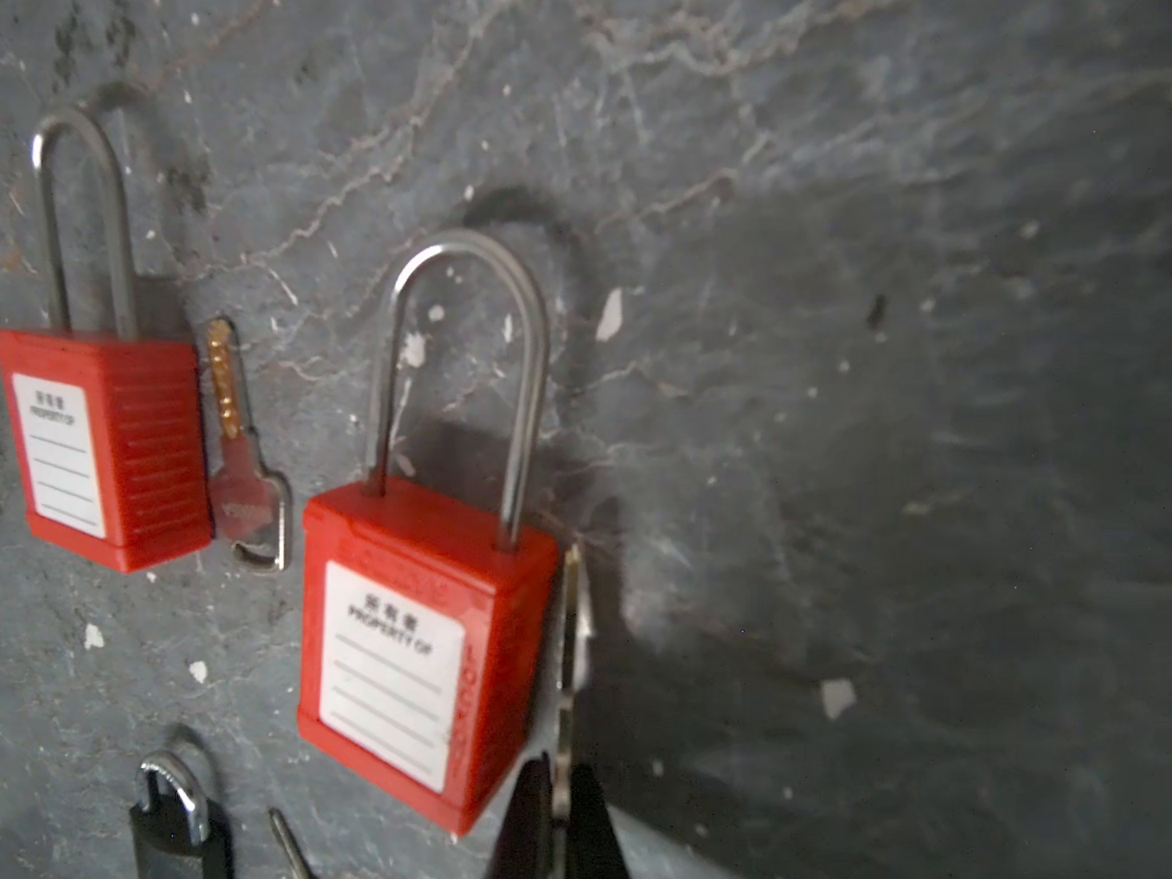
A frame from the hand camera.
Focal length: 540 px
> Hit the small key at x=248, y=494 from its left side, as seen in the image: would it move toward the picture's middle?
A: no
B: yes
B
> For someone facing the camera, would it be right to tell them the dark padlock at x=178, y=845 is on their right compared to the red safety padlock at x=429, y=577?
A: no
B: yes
B
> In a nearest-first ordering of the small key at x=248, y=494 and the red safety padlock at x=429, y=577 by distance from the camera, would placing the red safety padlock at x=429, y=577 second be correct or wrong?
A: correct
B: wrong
B
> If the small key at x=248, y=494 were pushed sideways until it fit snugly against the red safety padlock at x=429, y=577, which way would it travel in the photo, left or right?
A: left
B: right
B
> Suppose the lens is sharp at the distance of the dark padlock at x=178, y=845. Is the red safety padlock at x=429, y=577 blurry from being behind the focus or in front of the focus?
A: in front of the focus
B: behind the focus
A
